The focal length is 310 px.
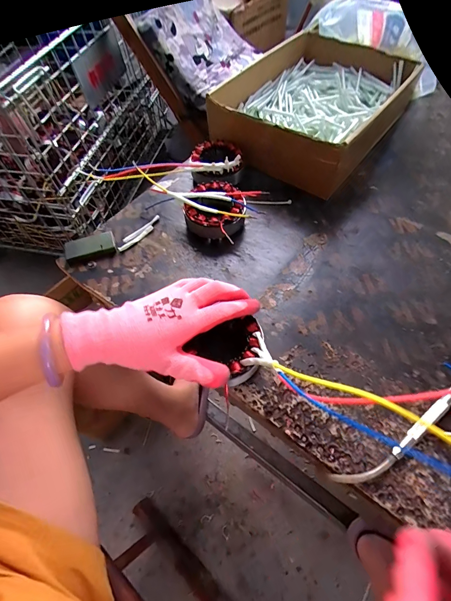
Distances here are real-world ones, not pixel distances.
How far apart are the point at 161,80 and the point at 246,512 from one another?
121.4 centimetres

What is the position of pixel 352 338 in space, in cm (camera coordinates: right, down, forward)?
(14.9, 4.5, 36.4)

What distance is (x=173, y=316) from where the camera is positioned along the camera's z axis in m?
0.295

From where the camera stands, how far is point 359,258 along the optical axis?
1.391ft

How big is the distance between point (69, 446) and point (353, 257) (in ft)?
1.508

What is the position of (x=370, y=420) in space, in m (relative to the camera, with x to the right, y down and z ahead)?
(0.146, 0.121, 0.315)

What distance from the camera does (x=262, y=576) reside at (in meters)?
0.672

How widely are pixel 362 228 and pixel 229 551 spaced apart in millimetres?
737

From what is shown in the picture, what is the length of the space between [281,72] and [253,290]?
485 mm

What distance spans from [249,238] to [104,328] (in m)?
0.247

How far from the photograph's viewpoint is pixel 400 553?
0.714 feet

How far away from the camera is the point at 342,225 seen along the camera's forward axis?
0.452 metres

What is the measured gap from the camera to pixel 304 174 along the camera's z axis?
46.2cm

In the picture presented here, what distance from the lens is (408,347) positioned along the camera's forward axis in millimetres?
356

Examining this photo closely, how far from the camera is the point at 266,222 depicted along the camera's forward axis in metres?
0.463

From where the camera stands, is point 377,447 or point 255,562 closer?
point 377,447

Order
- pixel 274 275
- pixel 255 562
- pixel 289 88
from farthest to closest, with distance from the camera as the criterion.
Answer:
1. pixel 255 562
2. pixel 289 88
3. pixel 274 275

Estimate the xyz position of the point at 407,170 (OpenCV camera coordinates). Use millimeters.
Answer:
(303, -217, 520)

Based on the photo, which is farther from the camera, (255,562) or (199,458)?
(199,458)

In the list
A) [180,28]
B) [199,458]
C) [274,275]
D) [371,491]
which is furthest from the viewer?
[180,28]

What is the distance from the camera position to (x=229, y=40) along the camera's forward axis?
1058 mm

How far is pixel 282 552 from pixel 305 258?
0.675 metres

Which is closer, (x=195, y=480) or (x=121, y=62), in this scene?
(x=195, y=480)
